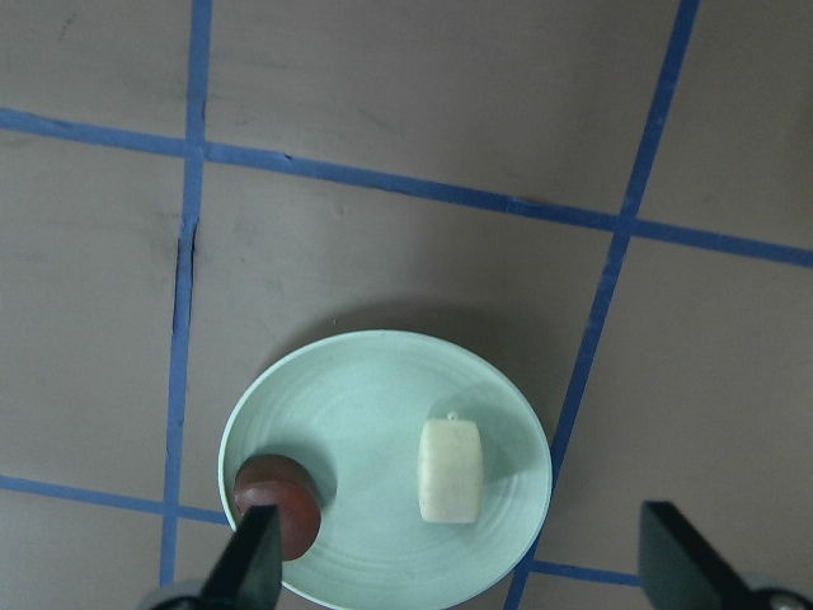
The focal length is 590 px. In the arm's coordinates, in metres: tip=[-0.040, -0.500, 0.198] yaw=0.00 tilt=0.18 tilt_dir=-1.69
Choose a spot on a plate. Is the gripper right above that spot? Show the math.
Plate: pixel (346, 403)
Spot straight below the gripper: (437, 311)
Error right in the picture ≈ -0.056 m
Error up in the picture ≈ -0.058 m
Picture right, in the arm's axes = (cos(yaw), sin(yaw)) = (cos(0.00), sin(0.00)) = (1.000, 0.000)
Picture up, in the arm's axes = (-sin(yaw), cos(yaw)) = (0.000, 1.000)
Move = error right × picture right + error up × picture up = -0.056 × (1.000, 0.000) + (-0.058) × (0.000, 1.000) = (-0.056, -0.058) m
Target = tip + move = (-0.040, -0.500) + (-0.056, -0.058) = (-0.096, -0.558) m
Distance to move = √((-0.056)² + (-0.058)²) = 0.081 m
Lined up (within 0.02 m)? 0.081 ≥ 0.02, so no
